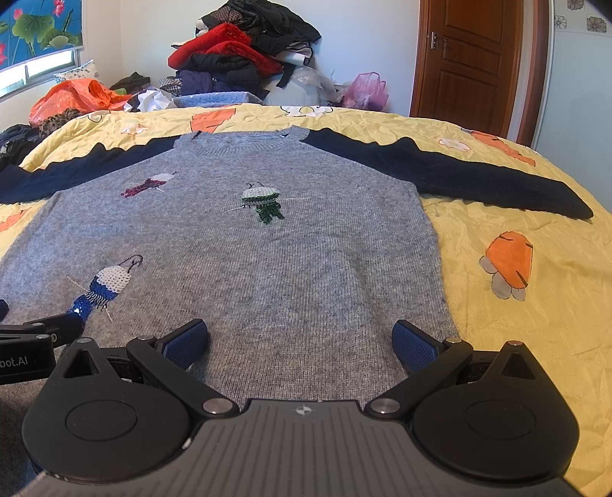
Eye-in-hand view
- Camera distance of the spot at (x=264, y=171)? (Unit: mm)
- about 298 mm
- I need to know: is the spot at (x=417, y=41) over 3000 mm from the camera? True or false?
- false
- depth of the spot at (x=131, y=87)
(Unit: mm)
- about 1828 mm
